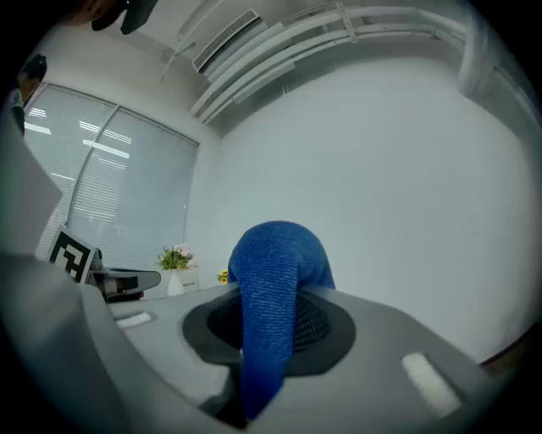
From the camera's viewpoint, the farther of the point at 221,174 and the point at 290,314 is the point at 221,174.
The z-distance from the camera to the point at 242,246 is 8.8 cm.
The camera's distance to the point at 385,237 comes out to 49.8 cm.
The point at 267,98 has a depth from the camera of 118.6 cm.
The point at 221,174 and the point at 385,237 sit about 154.8 cm from each other.
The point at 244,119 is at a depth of 135.3 cm.
